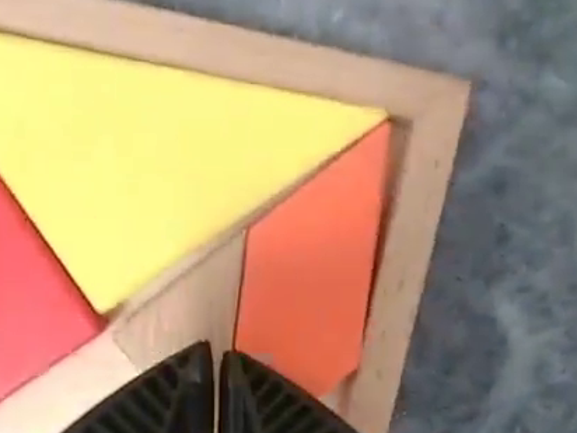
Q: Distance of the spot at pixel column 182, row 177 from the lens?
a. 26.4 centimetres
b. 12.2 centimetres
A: b
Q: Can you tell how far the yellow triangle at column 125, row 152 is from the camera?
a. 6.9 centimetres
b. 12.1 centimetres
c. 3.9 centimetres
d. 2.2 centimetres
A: b
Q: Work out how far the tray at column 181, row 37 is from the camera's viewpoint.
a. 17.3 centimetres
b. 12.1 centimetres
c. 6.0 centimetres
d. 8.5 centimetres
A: b
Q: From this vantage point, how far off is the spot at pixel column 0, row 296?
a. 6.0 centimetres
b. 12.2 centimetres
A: b
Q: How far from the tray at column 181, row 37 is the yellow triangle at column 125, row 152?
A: 2.4 centimetres.
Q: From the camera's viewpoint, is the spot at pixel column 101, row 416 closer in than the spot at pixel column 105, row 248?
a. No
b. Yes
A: b
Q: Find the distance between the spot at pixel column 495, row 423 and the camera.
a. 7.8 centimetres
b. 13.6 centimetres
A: b
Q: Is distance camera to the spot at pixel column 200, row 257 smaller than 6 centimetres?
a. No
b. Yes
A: a
